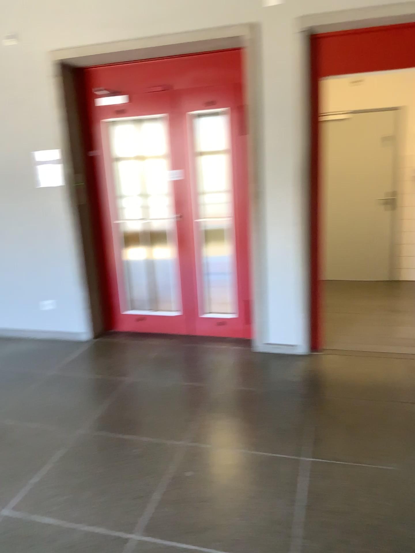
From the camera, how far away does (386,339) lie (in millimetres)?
3896

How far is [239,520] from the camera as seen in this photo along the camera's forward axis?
79.4 inches

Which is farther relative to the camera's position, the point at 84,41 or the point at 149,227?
the point at 149,227

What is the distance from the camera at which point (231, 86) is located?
3.63 m

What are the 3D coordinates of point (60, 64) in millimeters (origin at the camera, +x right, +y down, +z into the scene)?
(-1184, -1668, 3732)

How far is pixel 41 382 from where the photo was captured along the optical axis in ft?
11.4

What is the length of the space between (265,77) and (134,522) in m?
2.91

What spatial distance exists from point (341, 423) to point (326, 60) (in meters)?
2.46

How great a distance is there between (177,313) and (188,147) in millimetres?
1492

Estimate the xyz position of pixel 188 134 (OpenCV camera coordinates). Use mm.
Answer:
(-153, -1133, 3818)

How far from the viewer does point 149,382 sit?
3.36m

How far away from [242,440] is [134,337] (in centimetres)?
199

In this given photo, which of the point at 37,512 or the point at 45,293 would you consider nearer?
the point at 37,512

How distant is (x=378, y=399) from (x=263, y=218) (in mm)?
1526

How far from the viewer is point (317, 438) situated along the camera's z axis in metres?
2.56

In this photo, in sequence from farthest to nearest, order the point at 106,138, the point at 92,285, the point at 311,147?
the point at 92,285, the point at 106,138, the point at 311,147

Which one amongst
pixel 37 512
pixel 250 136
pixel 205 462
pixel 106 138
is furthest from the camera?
pixel 106 138

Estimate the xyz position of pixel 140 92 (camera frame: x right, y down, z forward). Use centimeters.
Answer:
(-55, -149, 386)

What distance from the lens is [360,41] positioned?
3154mm

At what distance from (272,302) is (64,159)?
212 cm

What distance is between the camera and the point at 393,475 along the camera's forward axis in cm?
224

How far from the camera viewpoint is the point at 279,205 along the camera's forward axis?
3514mm

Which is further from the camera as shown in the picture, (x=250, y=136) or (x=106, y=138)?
(x=106, y=138)
